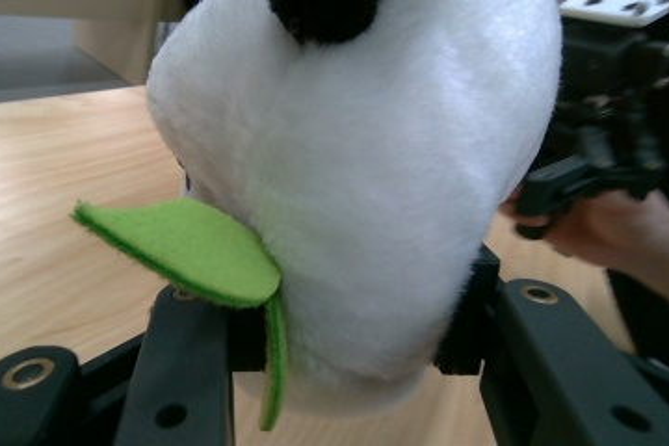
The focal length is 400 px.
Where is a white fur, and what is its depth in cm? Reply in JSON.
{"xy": [359, 144], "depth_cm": 6.1}
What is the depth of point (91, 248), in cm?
27.4
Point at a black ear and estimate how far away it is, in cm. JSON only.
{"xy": [320, 21], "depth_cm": 6.0}
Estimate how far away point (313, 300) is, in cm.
6.9
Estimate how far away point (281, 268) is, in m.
0.07
